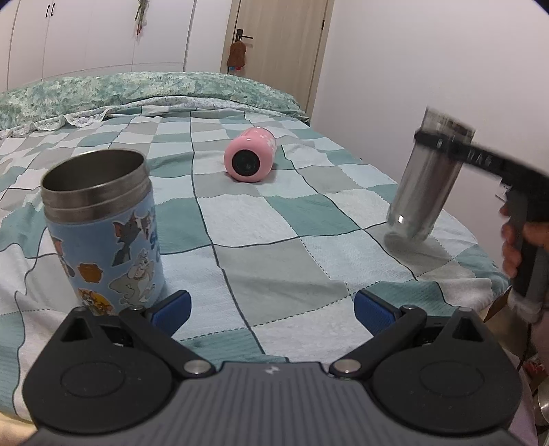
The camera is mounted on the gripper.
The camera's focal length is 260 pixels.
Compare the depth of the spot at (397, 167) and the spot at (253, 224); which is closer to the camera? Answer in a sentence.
Of the two, the spot at (397, 167) and the spot at (253, 224), the one nearest the camera is the spot at (253, 224).
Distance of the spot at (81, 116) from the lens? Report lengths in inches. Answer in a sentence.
Along the camera's viewing axis, the spot at (81, 116) is 25.8 inches out.
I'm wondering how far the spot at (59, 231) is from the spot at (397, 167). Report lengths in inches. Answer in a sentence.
From the spot at (397, 167) to the spot at (59, 231) it is 69.4 inches.
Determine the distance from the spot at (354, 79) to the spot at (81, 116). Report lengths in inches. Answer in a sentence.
A straight line from the spot at (354, 79) to the spot at (81, 116) would be 75.2 inches long.
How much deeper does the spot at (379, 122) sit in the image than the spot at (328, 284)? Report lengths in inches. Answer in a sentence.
The spot at (379, 122) is farther from the camera than the spot at (328, 284) by 54.8 inches.
